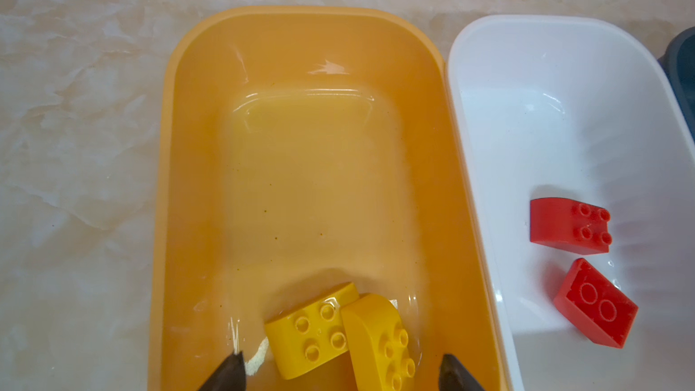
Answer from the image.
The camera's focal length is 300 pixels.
- If the robot was trying to centre the yellow bin at 190,194, did its aim overshoot to the right?
- yes
- If you read the photo like a line of Hebrew text, does the yellow bin at 190,194 come before or after the middle?
- after
